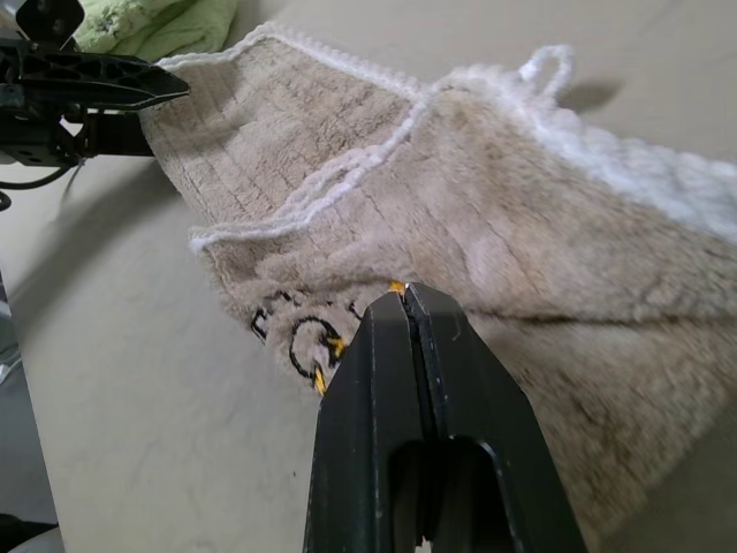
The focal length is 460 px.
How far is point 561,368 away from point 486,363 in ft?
0.095

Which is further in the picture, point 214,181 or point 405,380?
point 214,181

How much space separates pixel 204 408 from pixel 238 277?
60 millimetres

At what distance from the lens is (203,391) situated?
17.3cm

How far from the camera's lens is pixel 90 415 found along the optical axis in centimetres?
19.7

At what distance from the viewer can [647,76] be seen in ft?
0.508

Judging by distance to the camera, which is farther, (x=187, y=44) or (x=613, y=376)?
(x=187, y=44)

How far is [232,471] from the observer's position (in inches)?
5.86

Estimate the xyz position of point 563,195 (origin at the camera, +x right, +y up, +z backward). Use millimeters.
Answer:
(46, 19, -105)

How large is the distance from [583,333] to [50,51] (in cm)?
26.2

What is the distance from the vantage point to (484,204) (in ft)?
0.374

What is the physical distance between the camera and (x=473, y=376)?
6.6 centimetres

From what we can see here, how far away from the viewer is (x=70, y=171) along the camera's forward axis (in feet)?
1.178

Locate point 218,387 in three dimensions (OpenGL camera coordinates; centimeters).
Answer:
(-5.5, -4.2, -17.0)

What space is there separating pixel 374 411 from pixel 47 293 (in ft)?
0.947

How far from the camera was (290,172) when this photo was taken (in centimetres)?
19.3

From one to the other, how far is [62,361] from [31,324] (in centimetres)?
5.6

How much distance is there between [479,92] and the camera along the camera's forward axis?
0.380 ft

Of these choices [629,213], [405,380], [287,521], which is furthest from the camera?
[287,521]

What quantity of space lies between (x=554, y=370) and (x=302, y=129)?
6.33 inches

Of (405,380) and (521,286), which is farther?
(521,286)

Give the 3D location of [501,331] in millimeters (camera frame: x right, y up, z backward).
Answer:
(31, -12, -101)

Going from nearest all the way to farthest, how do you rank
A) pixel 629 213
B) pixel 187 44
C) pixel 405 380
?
pixel 405 380 < pixel 629 213 < pixel 187 44
